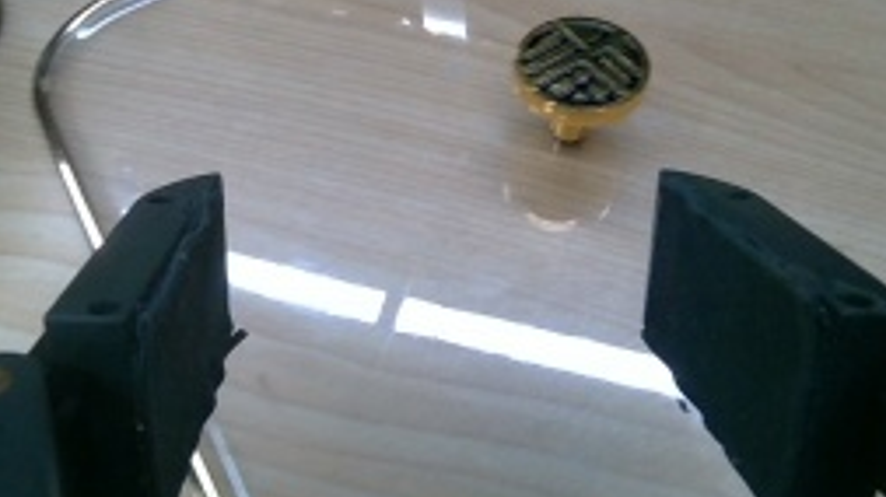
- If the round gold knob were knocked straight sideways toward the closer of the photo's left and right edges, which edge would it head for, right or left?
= right
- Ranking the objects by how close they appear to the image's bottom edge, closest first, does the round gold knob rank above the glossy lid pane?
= no
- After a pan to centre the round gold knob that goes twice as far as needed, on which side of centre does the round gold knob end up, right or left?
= left
